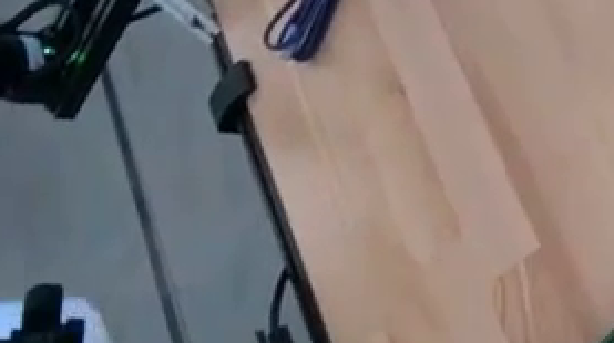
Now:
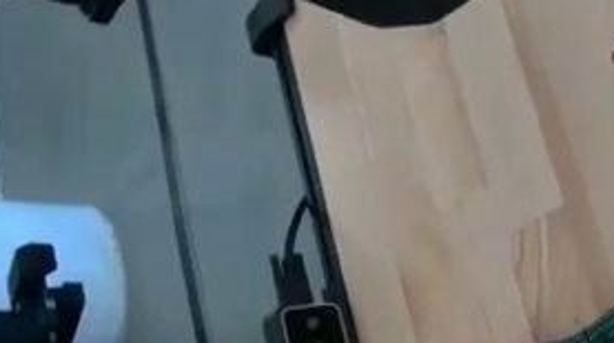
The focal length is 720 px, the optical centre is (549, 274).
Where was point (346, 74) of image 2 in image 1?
[313, 142]
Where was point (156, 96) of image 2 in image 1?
[132, 182]
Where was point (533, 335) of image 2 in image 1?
out of view
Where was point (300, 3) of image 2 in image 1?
[261, 80]
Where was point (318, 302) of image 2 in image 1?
out of view
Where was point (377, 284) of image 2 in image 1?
out of view
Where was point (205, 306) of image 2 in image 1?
out of view
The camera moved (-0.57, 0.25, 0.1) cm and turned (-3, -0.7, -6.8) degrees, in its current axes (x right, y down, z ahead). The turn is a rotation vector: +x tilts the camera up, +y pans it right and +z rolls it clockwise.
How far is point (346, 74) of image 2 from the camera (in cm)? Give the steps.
In image 1: (313, 142)
Lens distortion: small
Without the rotation = (313, 142) rotated by (3, 0.7, 6.8) degrees = (340, 76)
Shift in x = 340 - 346 = -6 px, too small to triangulate
Estimated depth ≈ 50.0 cm
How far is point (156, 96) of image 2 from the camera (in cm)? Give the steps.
In image 1: (132, 182)
Lens distortion: small
Without the rotation = (132, 182) rotated by (3, 0.7, 6.8) degrees = (156, 96)
Shift in x = 156 - 156 = 0 px, too small to triangulate
Estimated depth ≈ 258.8 cm
